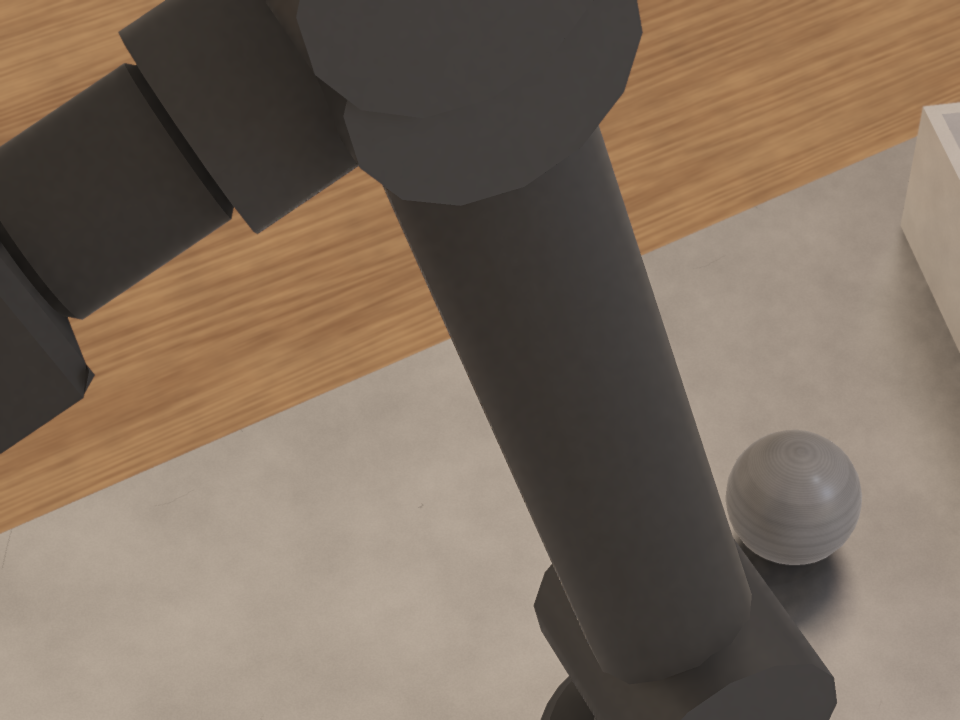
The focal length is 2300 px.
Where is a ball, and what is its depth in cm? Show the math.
Location: (793, 497)
Edges: (793, 430), (793, 564)
Size in pixels = 564 - 430 = 134 px
Real size ≈ 5.6 cm
Distance = focal length · real size / size in pixels = 2300 · 5.6 / 134 = 96.1 cm
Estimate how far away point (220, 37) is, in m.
0.542
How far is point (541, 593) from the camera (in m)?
0.839
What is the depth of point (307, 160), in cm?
55.1
